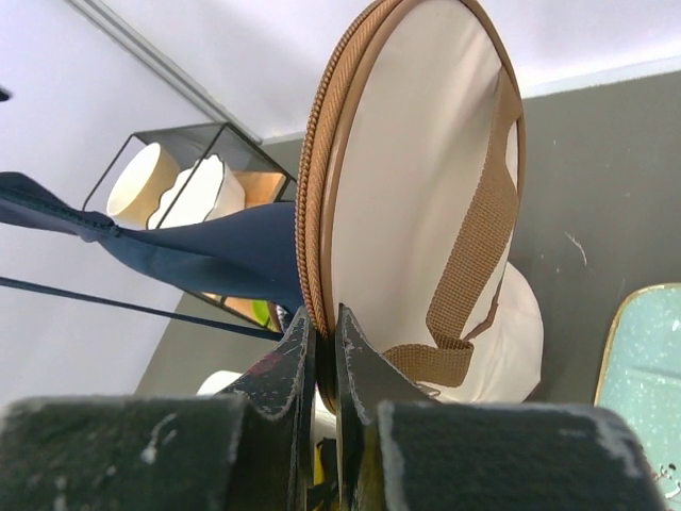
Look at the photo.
### which one closer to camera, the surface at <564, 400> or the surface at <304, 382>?
the surface at <304, 382>

### Along the optical axis, what's the offset from the surface at <617, 191> to the surface at <85, 372>? In cm, please.
approximately 35.8 cm

### How far off is the surface at <587, 138> from whoever took this picture? In cm, please.
approximately 43.3 cm

### Which object has the greater depth, the surface at <169, 28> or the surface at <652, 352>?
the surface at <169, 28>

### I want to know how far the surface at <169, 28> is from the surface at <85, 372>. In cm, please.
approximately 62.3 cm

